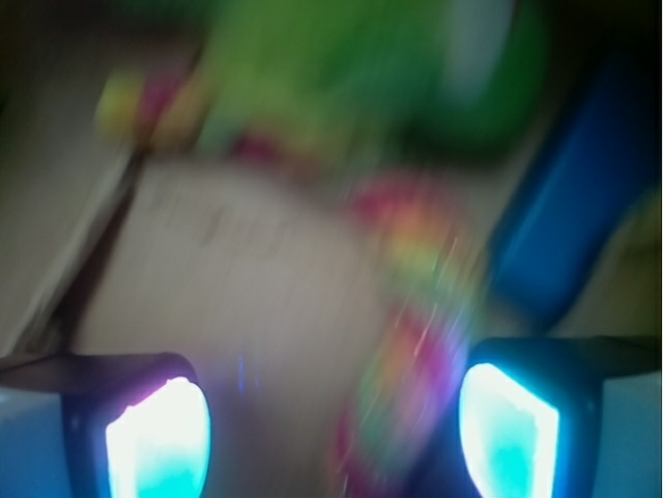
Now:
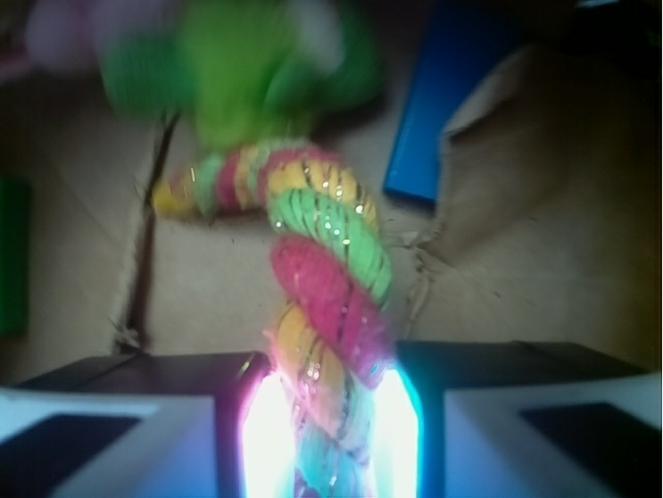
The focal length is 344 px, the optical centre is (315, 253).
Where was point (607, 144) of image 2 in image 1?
out of view
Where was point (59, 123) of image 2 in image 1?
[49, 26]
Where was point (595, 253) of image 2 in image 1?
out of view
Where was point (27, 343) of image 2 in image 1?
out of view
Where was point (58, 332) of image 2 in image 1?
out of view
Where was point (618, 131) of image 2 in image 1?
out of view
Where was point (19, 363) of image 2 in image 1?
out of view
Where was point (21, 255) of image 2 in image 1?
out of view
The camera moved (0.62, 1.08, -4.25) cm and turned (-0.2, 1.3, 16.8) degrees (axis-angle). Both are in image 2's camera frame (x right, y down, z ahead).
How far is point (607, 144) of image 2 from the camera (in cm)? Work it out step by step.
Match in image 1: out of view, so can't triangulate
Depth by eye ≈ 10.6 cm
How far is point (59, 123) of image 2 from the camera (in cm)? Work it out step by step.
Match in image 1: (49, 26)
Lens distortion: too large to triangulate
Depth by eye ≈ 13.2 cm
